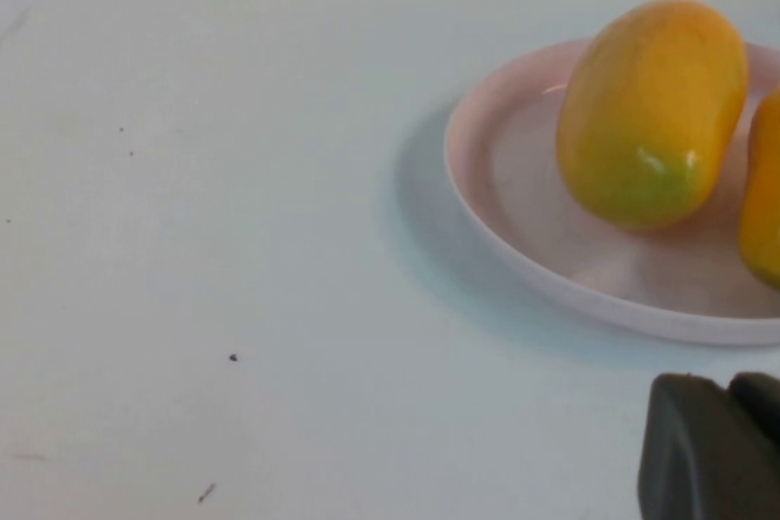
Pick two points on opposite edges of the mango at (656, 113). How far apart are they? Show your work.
True size ≈ 6.4 cm
Edges: (568, 82), (729, 139)
Size in pixels = √((729 - 568)² + (139 - 82)²) = 171 px
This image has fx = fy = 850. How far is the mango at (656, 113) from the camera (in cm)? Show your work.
Distance = focal length · true size / size in pixels = 850 · 6.4 / 171 = 31.8 cm
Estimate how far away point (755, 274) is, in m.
0.286
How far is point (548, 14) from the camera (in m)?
0.470
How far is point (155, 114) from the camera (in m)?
0.402
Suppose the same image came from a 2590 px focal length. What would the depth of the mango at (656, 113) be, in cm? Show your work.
Distance = focal length · true size / size in pixels = 2590 · 6.4 / 171 = 96.9 cm
